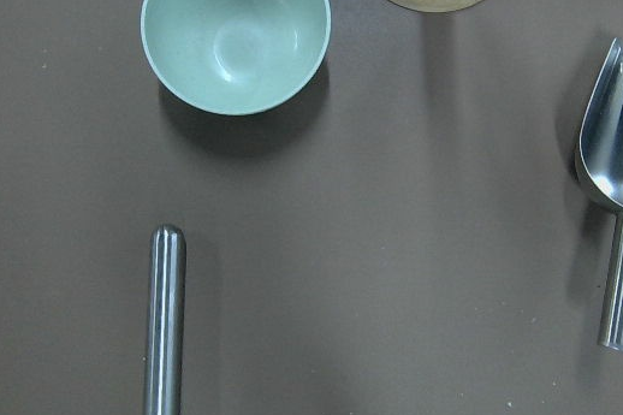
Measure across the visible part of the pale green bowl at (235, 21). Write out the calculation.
Real size ≈ 13.4 cm
Opposite edges: (141, 23), (330, 23)
Apparent size = 330 - 141 = 189 px
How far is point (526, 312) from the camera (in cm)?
42.7
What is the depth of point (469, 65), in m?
0.448
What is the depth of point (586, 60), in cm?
44.8
